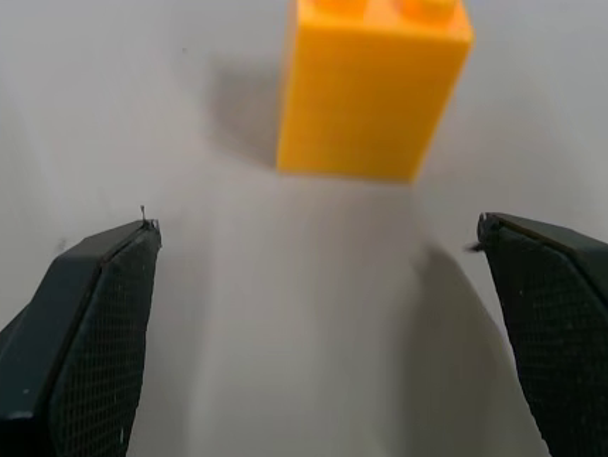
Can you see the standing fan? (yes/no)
No.

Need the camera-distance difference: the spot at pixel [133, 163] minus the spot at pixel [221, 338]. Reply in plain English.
The spot at pixel [133, 163] is 2.2 centimetres farther back.

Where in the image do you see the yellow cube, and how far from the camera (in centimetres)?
[375, 51], 9.6 centimetres

